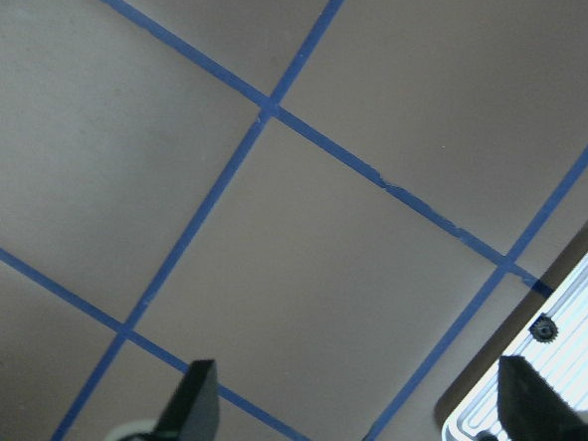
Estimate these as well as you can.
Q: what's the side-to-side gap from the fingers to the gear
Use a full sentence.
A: Compared with the fingertips, the gear sits off to the side by 18.1 cm to the right.
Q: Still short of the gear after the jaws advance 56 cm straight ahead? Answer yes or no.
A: no
